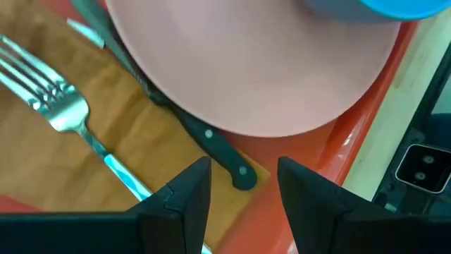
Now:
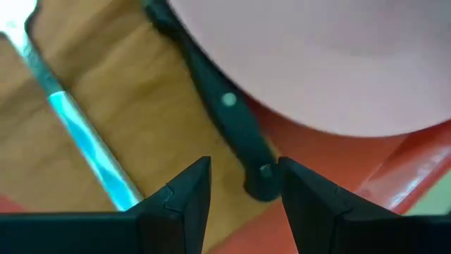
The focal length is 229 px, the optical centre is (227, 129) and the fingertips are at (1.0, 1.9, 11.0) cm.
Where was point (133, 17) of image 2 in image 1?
[142, 102]
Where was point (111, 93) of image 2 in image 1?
[138, 148]
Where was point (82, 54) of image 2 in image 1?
[118, 130]
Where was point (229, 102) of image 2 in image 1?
[209, 135]
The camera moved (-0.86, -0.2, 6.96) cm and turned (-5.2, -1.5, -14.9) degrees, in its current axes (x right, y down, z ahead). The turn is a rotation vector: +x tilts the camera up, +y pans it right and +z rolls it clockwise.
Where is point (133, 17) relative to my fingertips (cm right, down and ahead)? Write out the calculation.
Match in image 1: (142, 102)
Lens distortion: small
With the camera's turn undone = (142, 102) rotated by (5.2, 1.5, 14.9) degrees = (160, 61)
Disparity in y = 61 - 17 = 44 px
Pixels from centre = 61 - 129 = -68 px
Depth = (focal length × move down - pixels from centre × move ahead) / disparity = (229 × (-0.2) - (-68) × 6.96) / 44 = (-45.8 - (-473.28)) / 44 = 427.48 / 44 = 9.7 cm
Right of the camera = (x - centre x) × depth / focal length = (133 - 227) × 9.7 / 229 = -4.0 cm
Down from the camera = (y - centre y) × depth / focal length = (17 - 129) × 9.7 / 229 = -4.7 cm
From the fingertips = (right, down, depth) - fingertips = (-4.0, -4.7, 9.7) - (1.0, 1.9, 11.0) = (-5.0, -6.6, -1.3) cm
Would the fingertips close on that exact spot? no
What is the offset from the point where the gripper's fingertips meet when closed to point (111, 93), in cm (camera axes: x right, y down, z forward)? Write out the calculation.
Match in image 1: (138, 148)
Lens distortion: small
With the camera's turn undone = (138, 148) rotated by (5.2, 1.5, 14.9) degrees = (145, 105)
Disparity in x = 145 - 111 = 34 px
Pixels from centre = 145 - 227 = -82 px
Depth = (focal length × move right - pixels from centre × move ahead) / disparity = (229 × (-0.86) - (-82) × 6.96) / 34 = (-196.94 - (-570.72)) / 34 = 373.78 / 34 = 11.0 cm
Right of the camera = (x - centre x) × depth / focal length = (111 - 227) × 11.0 / 229 = -5.6 cm
Down from the camera = (y - centre y) × depth / focal length = (93 - 129) × 11.0 / 229 = -1.7 cm
From the fingertips = (right, down, depth) - fingertips = (-5.6, -1.7, 11.0) - (1.0, 1.9, 11.0) = (-6.6, -3.6, 0.0) cm
Would the fingertips close on that exact spot? no
